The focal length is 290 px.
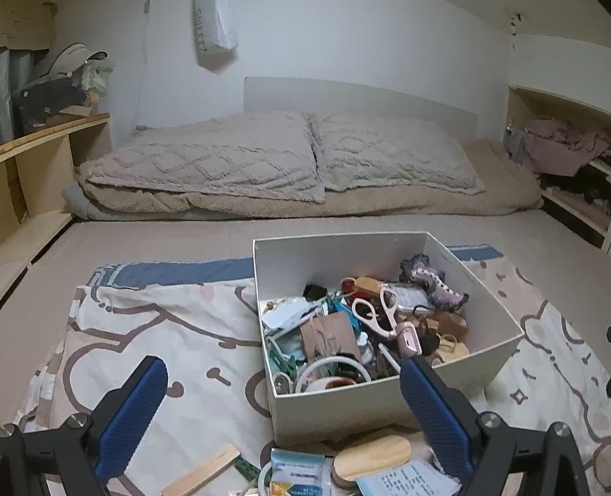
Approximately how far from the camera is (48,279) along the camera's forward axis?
0.439m

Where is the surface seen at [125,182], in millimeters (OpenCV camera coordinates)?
(-492, -196, 684)

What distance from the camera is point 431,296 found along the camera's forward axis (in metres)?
0.409

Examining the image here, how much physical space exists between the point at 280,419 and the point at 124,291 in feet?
1.136

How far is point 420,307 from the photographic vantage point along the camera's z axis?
384mm

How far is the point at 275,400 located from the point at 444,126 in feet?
4.683

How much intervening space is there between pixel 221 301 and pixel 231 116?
30.43 inches

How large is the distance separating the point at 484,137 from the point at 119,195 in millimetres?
1676

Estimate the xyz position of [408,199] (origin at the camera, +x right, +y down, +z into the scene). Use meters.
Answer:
(0.335, -0.163, 0.900)

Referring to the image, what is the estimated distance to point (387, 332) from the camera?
0.348 m

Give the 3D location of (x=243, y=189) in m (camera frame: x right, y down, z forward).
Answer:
(-0.167, -0.163, 0.781)

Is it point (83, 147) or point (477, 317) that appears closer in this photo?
point (477, 317)

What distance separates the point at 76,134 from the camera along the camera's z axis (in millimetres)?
859

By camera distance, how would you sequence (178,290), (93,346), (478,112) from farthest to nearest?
(478,112)
(178,290)
(93,346)

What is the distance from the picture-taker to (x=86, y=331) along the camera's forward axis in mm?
325

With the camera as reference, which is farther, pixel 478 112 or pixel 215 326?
pixel 478 112

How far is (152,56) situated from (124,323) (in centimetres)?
103.2

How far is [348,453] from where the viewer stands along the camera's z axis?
236 millimetres

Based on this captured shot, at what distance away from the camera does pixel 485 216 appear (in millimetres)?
957

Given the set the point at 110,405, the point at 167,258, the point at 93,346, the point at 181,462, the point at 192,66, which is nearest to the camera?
the point at 110,405

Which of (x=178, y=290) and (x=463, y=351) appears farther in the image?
(x=178, y=290)

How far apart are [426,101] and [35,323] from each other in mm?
1548

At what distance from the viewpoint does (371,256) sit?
1.581ft
